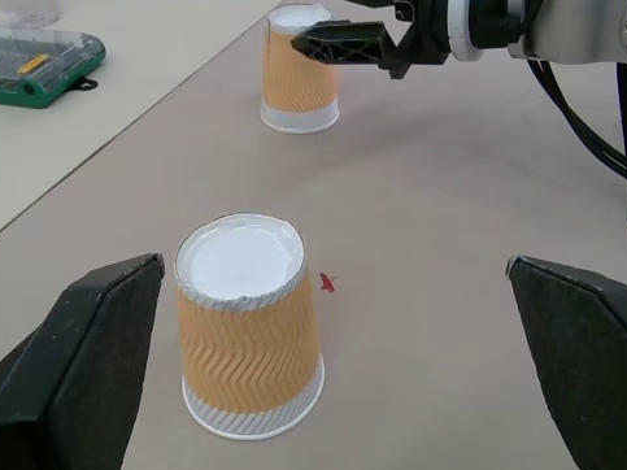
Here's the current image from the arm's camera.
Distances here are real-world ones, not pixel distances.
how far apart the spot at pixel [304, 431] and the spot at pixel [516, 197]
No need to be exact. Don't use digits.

Two hundred sixteen millimetres.

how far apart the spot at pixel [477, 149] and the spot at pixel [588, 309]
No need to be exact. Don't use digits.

Three hundred thirty-four millimetres.

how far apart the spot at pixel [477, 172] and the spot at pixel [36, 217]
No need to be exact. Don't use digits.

Three hundred five millimetres.

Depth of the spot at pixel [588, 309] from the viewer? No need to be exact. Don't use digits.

Seventy-nine millimetres.

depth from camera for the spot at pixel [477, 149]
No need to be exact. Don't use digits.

Three hundred ninety-four millimetres.

